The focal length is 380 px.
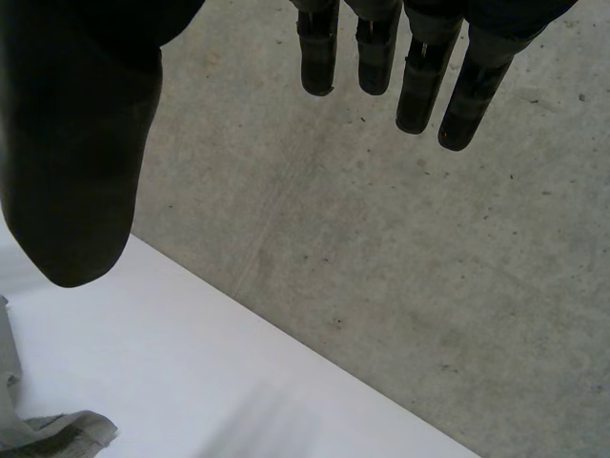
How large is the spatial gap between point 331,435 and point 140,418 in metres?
0.260

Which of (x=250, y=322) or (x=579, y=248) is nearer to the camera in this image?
(x=579, y=248)

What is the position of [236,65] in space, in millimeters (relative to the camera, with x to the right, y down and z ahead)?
(-126, -313, 730)

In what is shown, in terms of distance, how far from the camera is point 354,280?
2.283 feet

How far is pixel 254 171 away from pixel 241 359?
1.143 ft

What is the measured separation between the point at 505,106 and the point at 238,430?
0.620 m

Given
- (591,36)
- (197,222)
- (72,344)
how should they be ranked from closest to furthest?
(72,344) < (591,36) < (197,222)

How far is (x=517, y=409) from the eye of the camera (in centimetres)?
63.2

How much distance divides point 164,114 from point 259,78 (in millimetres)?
222

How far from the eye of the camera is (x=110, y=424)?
37.6 cm

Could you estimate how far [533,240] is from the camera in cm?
60.7

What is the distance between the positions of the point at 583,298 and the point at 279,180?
0.547 metres

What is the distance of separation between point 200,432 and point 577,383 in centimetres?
58.9

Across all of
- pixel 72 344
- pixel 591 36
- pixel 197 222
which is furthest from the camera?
pixel 197 222

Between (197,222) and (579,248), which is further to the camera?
(197,222)

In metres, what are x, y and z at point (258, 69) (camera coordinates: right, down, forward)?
(-0.082, -0.300, 0.718)

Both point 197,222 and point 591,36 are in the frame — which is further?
point 197,222

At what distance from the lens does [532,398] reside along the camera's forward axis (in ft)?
2.047

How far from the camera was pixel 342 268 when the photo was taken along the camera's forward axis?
70.1 centimetres

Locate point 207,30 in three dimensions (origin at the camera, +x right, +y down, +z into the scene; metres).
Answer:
(-0.188, -0.390, 0.743)

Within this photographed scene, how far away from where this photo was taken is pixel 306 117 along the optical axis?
699mm

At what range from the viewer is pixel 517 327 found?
62.3cm

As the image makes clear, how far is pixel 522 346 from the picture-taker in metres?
0.623
